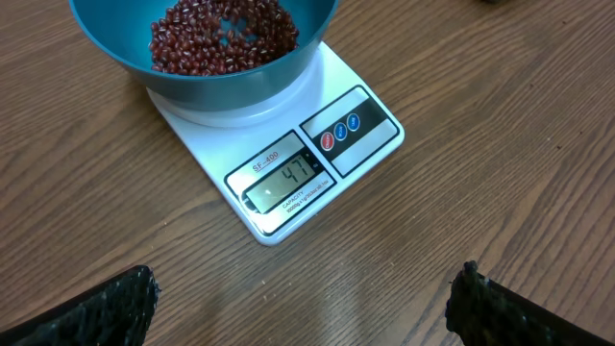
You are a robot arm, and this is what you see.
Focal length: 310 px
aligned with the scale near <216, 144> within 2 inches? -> Nope
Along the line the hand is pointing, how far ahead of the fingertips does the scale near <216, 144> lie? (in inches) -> 6 inches
